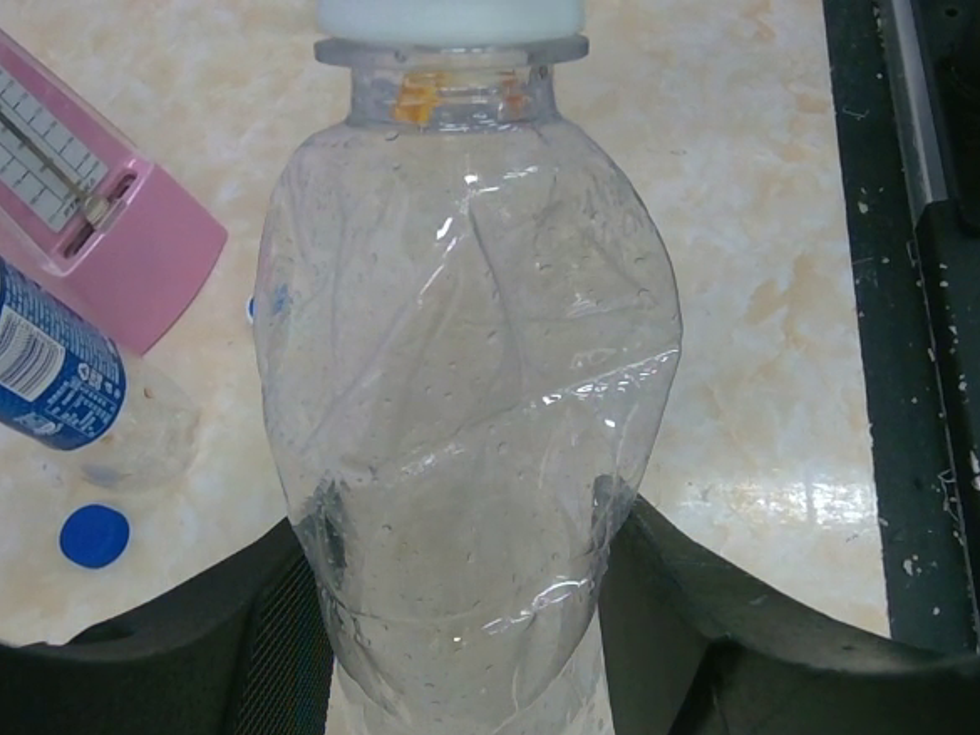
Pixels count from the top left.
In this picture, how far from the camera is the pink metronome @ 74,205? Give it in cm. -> 35.3 cm.
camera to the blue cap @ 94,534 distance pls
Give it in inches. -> 13.8 in.
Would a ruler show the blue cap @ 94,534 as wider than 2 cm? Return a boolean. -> True
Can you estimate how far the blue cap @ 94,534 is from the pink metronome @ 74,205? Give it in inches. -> 6.4 in.
